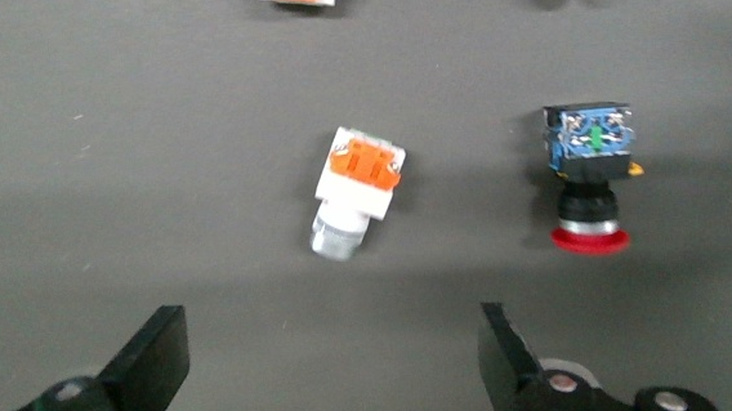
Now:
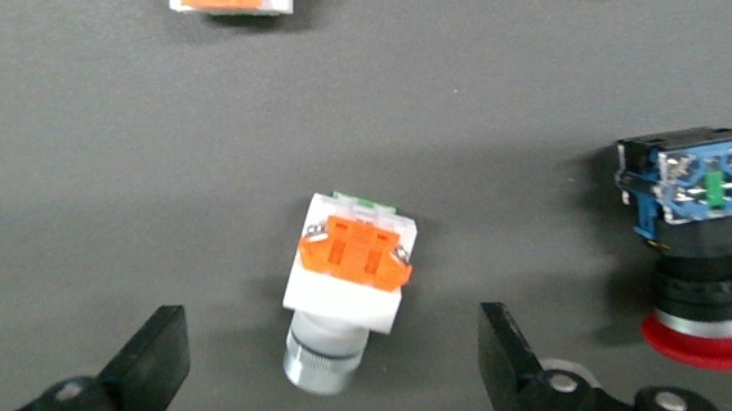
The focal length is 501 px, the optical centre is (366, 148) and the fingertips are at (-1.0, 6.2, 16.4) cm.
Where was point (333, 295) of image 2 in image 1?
[349, 191]
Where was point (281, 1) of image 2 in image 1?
out of view
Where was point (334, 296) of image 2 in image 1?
[349, 191]
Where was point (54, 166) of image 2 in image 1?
[158, 98]
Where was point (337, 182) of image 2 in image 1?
[353, 122]
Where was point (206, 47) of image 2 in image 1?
[272, 23]
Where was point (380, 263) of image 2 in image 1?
[380, 172]
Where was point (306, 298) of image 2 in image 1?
[331, 191]
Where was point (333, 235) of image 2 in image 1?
[351, 151]
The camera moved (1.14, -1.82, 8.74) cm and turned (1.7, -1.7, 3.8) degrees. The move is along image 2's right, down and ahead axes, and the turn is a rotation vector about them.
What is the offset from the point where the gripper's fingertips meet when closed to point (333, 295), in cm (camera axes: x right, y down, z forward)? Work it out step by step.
Same point in image 1: (349, 191)
Lens distortion: small
With the camera's turn undone = (349, 191) rotated by (-1.7, 1.7, -3.8) degrees = (367, 207)
Disparity in y = 207 − 295 = -88 px
Pixels from centre = 207 − 148 = 59 px
Depth = (focal length × move down − pixels from centre × move ahead) ÷ disparity = (501 × (-1.82) − 59 × 8.74) ÷ (-88) = (-911.82 − 515.66) ÷ (-88) = -1427.48 ÷ (-88) = 16.2 cm
Right of the camera = (x − centre x) × depth ÷ focal length = (333 − 366) × 16.2 ÷ 501 = -1.1 cm
Down from the camera = (y − centre y) × depth ÷ focal length = (295 − 148) × 16.2 ÷ 501 = 4.8 cm
Offset = (right, down, depth) − fingertips = (-1.1, 4.8, 16.2) − (-1.0, 6.2, 16.4) = (-0.1, -1.4, -0.2) cm
Between the fingers? maybe
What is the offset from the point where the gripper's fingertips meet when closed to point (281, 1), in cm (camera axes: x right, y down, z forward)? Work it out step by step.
Same point in image 1: out of view, so can't triangulate
Depth ≈ 15.1 cm
Right of the camera = (x − centre x) × depth ÷ focal length = (281 − 366) × 15.1 ÷ 501 = -2.6 cm
Down from the camera = (y − centre y) × depth ÷ focal length = (1 − 148) × 15.1 ÷ 501 = -4.4 cm
Offset = (right, down, depth) − fingertips = (-2.6, -4.4, 15.1) − (-1.0, 6.2, 16.4) = (-1.6, -10.6, -1.3) cm
Between the fingers? no
